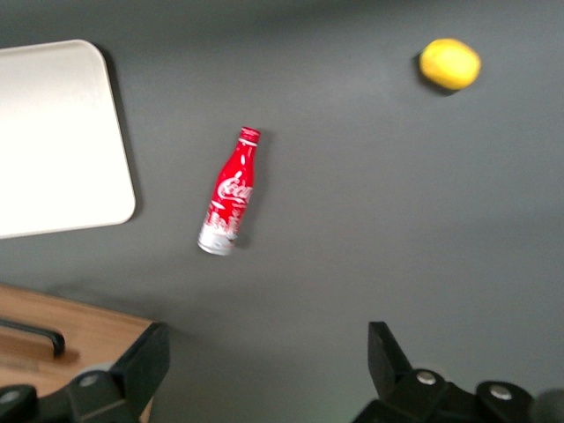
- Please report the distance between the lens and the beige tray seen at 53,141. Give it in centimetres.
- It's roughly 50.6 centimetres from the lens.
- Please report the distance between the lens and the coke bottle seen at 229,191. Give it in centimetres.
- It's roughly 47.8 centimetres from the lens.
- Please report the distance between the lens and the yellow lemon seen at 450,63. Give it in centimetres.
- It's roughly 44.7 centimetres from the lens.
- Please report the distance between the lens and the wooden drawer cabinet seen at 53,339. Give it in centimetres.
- It's roughly 43.6 centimetres from the lens.
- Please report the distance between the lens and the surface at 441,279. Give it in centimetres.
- It's roughly 55.4 centimetres from the lens.
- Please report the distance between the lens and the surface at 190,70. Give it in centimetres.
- It's roughly 48.9 centimetres from the lens.
